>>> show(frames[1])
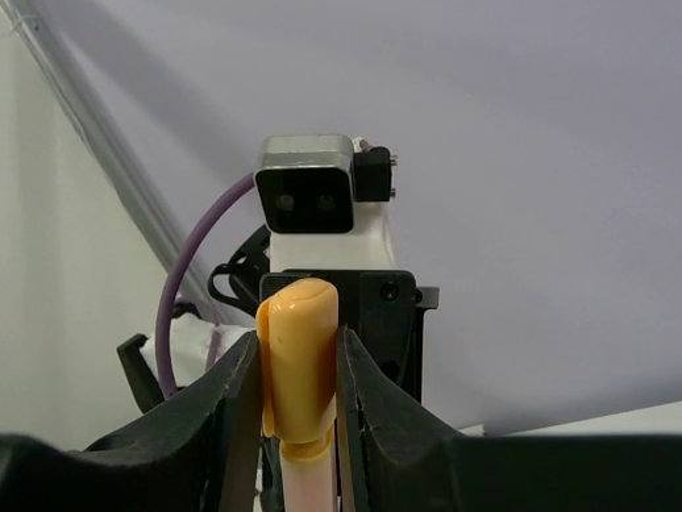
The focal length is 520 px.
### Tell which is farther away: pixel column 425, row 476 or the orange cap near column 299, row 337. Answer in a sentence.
Between pixel column 425, row 476 and the orange cap near column 299, row 337, the more distant from the lens is the orange cap near column 299, row 337.

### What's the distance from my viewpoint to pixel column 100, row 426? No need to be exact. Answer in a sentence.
The distance from the camera to pixel column 100, row 426 comes out to 1090 mm.

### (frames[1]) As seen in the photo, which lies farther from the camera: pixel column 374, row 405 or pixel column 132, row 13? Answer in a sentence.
From the camera's viewpoint, the farther of pixel column 374, row 405 and pixel column 132, row 13 is pixel column 132, row 13.

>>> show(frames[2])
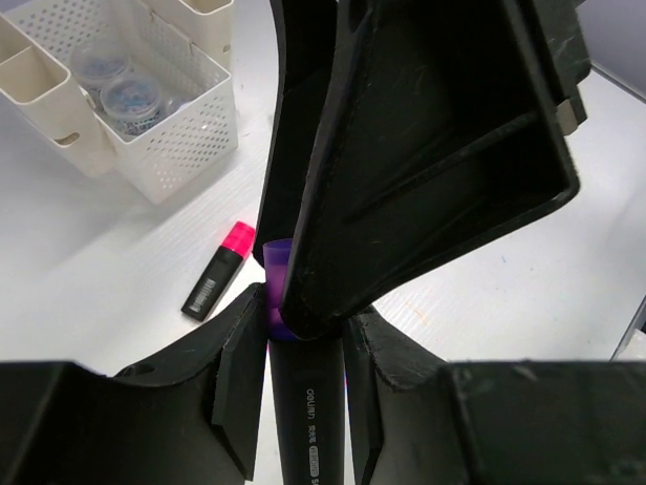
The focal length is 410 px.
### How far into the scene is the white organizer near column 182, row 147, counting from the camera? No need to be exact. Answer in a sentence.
From the lens, the white organizer near column 182, row 147 is about 393 mm away.

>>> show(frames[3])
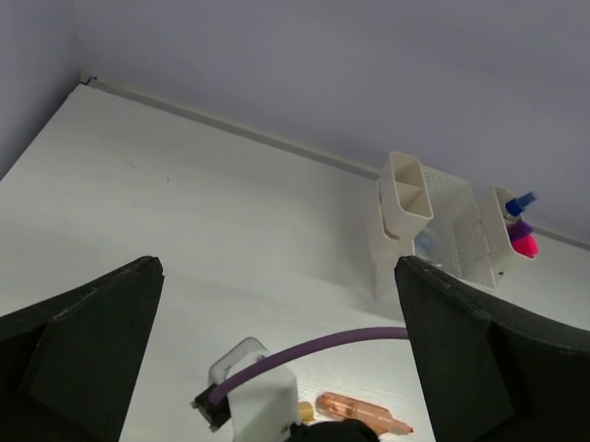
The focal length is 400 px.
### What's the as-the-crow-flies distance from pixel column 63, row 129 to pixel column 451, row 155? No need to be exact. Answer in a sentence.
Measured point to point, pixel column 63, row 129 and pixel column 451, row 155 are 620 mm apart.

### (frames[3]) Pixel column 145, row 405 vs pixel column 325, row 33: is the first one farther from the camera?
No

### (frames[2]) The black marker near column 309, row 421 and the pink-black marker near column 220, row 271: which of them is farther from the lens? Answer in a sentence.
Ranking the black marker near column 309, row 421 and the pink-black marker near column 220, row 271 by depth, the farther comes out as the pink-black marker.

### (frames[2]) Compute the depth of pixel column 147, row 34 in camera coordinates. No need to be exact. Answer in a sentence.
The camera is separated from pixel column 147, row 34 by 437 mm.

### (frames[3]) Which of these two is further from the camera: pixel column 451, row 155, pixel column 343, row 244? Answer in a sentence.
For pixel column 451, row 155 versus pixel column 343, row 244, the deeper object is pixel column 451, row 155.

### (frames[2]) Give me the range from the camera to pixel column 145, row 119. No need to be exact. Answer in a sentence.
Judging by eye, pixel column 145, row 119 is 421 mm from the camera.

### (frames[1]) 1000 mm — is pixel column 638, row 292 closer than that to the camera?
Yes

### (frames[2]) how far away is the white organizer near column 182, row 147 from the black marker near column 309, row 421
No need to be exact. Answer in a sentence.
A straight line from the black marker near column 309, row 421 to the white organizer near column 182, row 147 would be 321 mm long.

